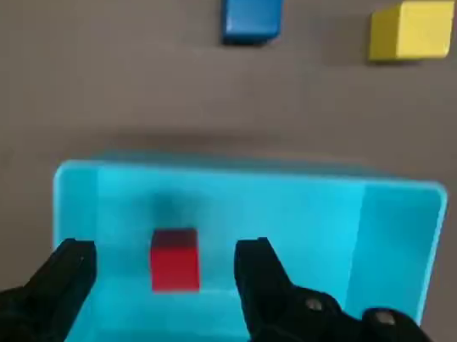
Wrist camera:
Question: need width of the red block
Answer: To fit around the red block, the fingers should spread 0.048 metres.

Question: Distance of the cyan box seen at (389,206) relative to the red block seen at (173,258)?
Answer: The cyan box lies at a distance from the red block of about 0.224 metres.

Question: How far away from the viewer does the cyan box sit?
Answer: By my estimate, the cyan box is 0.329 metres from the camera.

